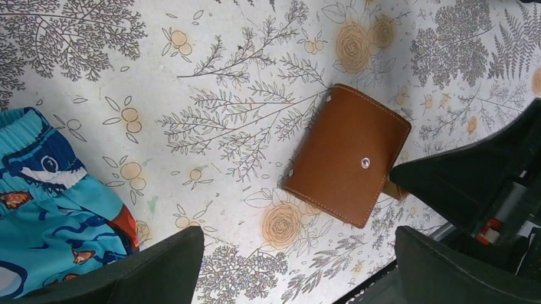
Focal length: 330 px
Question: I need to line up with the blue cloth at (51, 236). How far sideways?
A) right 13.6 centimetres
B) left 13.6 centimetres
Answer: B) left 13.6 centimetres

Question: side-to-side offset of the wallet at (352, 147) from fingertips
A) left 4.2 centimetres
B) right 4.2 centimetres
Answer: B) right 4.2 centimetres

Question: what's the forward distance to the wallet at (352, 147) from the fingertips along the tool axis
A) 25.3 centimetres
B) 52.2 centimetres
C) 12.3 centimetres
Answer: C) 12.3 centimetres

